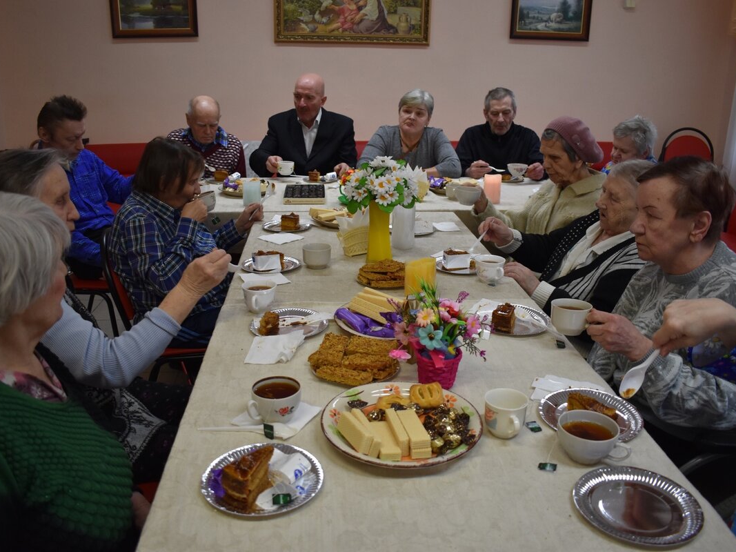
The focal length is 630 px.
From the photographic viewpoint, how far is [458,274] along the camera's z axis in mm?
2342

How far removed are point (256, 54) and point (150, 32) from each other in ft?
2.98

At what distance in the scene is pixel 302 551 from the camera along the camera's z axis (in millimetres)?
983

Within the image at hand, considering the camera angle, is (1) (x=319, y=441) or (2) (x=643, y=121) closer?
(1) (x=319, y=441)

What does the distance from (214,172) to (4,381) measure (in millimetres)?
3231

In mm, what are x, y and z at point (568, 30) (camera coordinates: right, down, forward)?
(1818, -2221, 5755)

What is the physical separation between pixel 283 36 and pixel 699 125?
4.02m

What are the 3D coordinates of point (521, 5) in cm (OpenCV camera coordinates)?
(136, -240, 564)

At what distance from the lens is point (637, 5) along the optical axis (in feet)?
18.9

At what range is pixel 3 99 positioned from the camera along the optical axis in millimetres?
5566

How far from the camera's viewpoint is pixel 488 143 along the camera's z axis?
5.07m

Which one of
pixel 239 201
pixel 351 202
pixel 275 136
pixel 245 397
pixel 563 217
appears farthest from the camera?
pixel 275 136

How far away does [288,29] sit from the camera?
18.1ft

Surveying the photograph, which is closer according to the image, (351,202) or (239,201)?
(351,202)

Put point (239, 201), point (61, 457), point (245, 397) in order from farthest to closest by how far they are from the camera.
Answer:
point (239, 201)
point (245, 397)
point (61, 457)

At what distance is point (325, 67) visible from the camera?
567 centimetres

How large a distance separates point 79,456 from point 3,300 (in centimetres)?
32

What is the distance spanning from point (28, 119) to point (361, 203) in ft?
15.2

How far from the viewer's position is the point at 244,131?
228 inches

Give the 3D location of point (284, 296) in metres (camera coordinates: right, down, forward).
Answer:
(-0.27, 0.07, 2.08)

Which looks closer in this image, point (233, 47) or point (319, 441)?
point (319, 441)

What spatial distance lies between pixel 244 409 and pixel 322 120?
153 inches

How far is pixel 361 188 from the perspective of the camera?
2.27m
